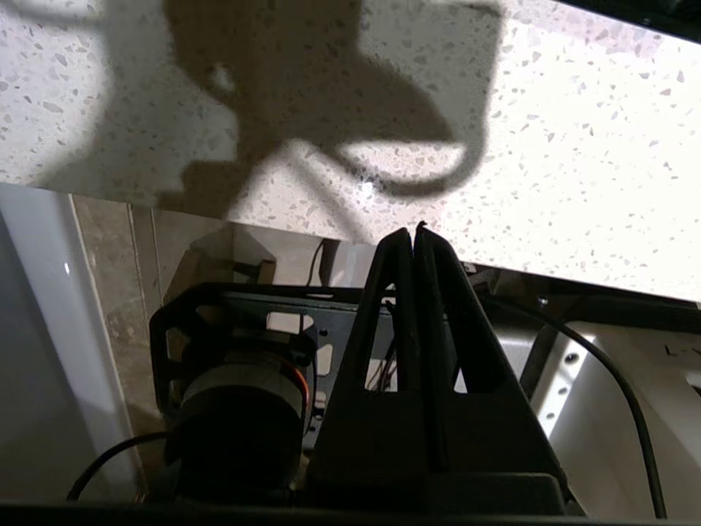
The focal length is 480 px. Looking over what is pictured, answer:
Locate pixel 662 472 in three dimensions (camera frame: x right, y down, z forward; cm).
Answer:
(19.5, 13.1, 28.2)

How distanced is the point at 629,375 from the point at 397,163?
239 mm

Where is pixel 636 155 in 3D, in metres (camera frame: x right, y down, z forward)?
(0.129, -0.049, 0.207)

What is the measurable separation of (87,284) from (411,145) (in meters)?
0.576

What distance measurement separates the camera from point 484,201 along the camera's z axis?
0.227 m

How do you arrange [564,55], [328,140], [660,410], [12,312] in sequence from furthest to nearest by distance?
[12,312]
[660,410]
[328,140]
[564,55]

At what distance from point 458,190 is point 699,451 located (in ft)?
0.714

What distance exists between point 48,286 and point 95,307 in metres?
0.061

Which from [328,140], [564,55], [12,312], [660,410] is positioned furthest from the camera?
[12,312]

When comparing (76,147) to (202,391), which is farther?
(202,391)

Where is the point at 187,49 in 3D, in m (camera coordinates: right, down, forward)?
(-0.064, -0.084, 0.190)

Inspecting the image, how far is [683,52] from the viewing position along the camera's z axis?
0.587 ft

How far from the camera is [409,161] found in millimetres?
215

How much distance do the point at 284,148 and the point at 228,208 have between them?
45 millimetres

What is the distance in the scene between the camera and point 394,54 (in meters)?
0.185

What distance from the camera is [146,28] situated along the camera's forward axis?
0.186m

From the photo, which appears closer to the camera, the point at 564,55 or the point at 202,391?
the point at 564,55

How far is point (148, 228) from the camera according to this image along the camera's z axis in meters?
0.627

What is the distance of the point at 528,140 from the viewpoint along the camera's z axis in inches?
8.11

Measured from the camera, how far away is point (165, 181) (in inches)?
9.06

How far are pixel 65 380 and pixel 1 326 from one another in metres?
0.125

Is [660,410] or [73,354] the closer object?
[660,410]

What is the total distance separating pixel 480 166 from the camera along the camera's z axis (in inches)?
8.46
